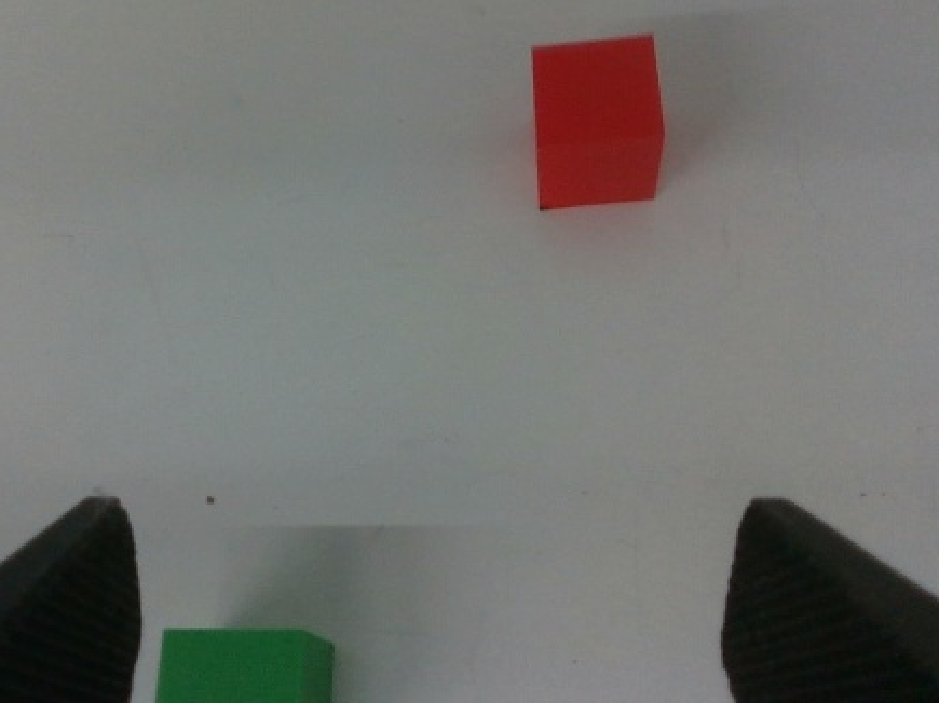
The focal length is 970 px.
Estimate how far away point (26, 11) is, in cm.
52.9
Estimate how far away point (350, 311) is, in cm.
43.5
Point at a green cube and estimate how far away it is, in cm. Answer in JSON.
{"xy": [227, 667], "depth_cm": 33.0}
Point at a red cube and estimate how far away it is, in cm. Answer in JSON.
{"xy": [596, 80], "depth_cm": 40.1}
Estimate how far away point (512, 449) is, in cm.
40.0
